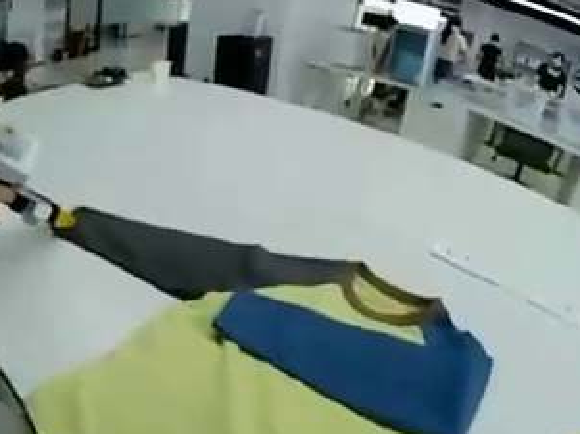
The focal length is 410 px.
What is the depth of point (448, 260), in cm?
65.2
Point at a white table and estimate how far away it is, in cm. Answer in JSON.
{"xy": [294, 171], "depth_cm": 84.3}
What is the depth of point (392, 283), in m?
0.571
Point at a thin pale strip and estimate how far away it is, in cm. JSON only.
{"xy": [504, 289], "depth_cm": 60.9}
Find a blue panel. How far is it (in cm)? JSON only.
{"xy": [362, 356], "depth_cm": 43.9}
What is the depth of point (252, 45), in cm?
249.6
